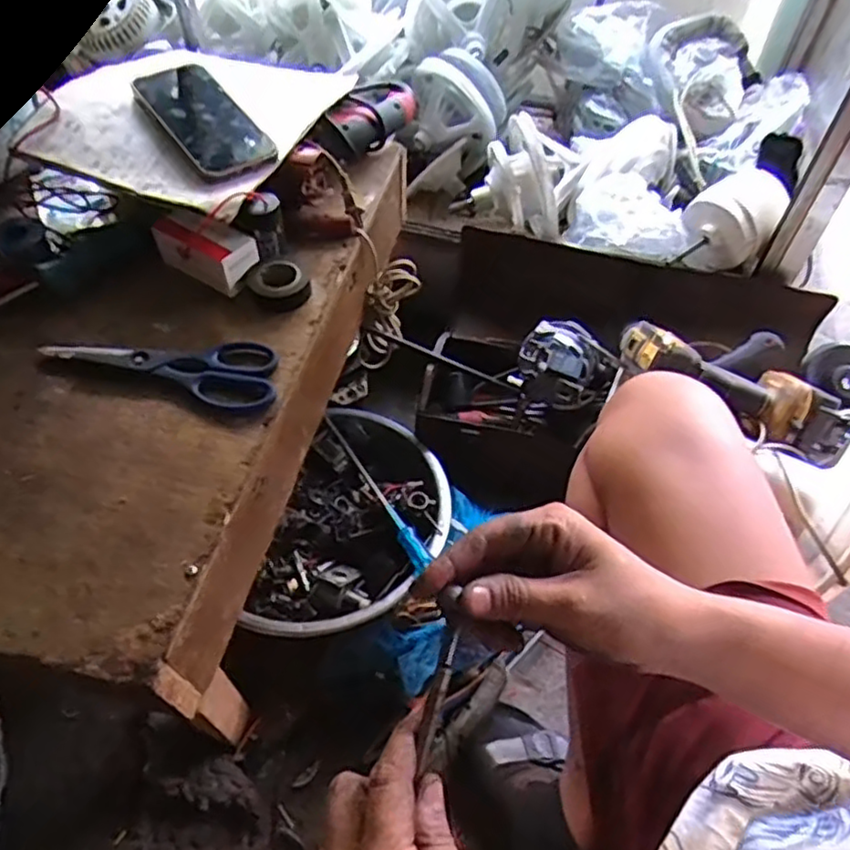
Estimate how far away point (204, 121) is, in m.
0.638
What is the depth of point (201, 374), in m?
0.569
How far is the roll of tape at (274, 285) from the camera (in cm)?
63.1
